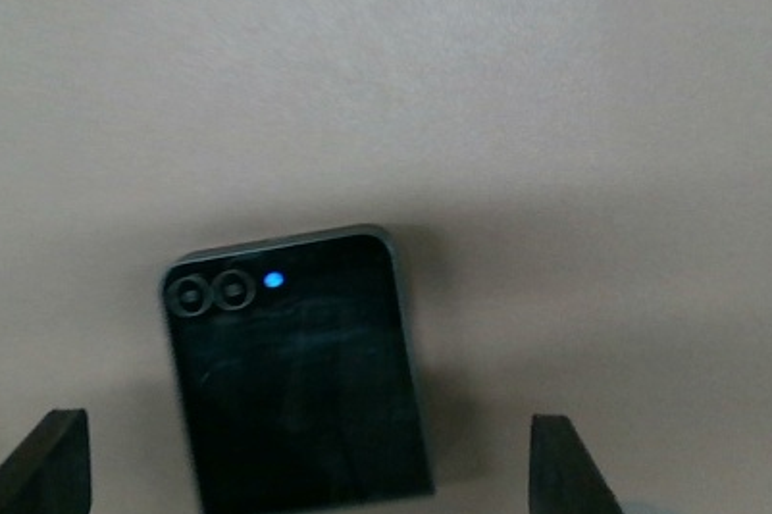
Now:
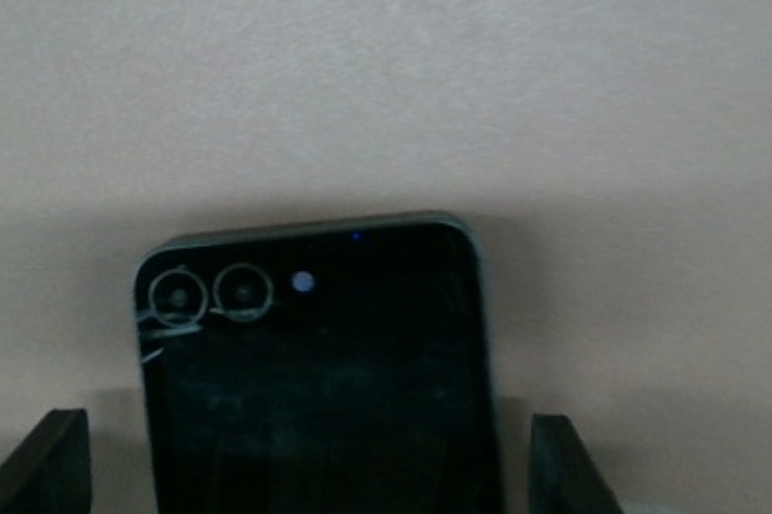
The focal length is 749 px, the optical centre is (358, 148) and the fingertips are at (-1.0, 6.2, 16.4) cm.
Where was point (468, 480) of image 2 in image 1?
[396, 406]
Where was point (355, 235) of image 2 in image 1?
[307, 247]
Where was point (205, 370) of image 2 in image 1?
[212, 341]
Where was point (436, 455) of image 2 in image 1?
[372, 390]
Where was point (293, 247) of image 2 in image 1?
[265, 257]
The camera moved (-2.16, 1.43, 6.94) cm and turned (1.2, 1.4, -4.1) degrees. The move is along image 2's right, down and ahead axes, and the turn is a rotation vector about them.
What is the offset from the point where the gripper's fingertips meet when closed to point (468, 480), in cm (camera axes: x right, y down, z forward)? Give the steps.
In image 1: (396, 406)
Lens distortion: small
Corrected for the turn = (396, 406) rotated by (-1.2, -1.4, 4.1) degrees = (359, 425)
Shift in x = 359 - 468 = -109 px
Pixels from centre = 359 - 358 = 1 px
Depth = (focal length × move right - pixels from centre × move ahead) / shift = (749 × (-2.16) - 1 × 6.94) / (-109) = (-1617.84 - 6.94) / (-109) = -1624.78 / (-109) = 14.9 cm
Right of the camera = (x - centre x) × depth / focal length = (468 - 358) × 14.9 / 749 = 2.2 cm
Down from the camera = (y - centre y) × depth / focal length = (480 - 148) × 14.9 / 749 = 6.6 cm
Offset = (right, down, depth) - fingertips = (2.2, 6.6, 14.9) - (-1.0, 6.2, 16.4) = (3.2, 0.4, -1.5) cm
Between the fingers? maybe
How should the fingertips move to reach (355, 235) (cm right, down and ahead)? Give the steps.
In image 1: (307, 247)
Lens distortion: small
Corrected for the turn = (307, 247) rotated by (-1.2, -1.4, 4.1) degrees = (281, 259)
Shift in x = 281 - 355 = -74 px
Pixels from centre = 281 - 358 = -77 px
Depth = (focal length × move right - pixels from centre × move ahead) / shift = (749 × (-2.16) - (-77) × 6.94) / (-74) = (-1617.84 - (-534.38)) / (-74) = -1083.46 / (-74) = 14.6 cm
Right of the camera = (x - centre x) × depth / focal length = (355 - 358) × 14.6 / 749 = -0.1 cm
Down from the camera = (y - centre y) × depth / focal length = (235 - 148) × 14.6 / 749 = 1.7 cm
Offset = (right, down, depth) - fingertips = (-0.1, 1.7, 14.6) - (-1.0, 6.2, 16.4) = (0.9, -4.5, -1.8) cm
Between the fingers? no
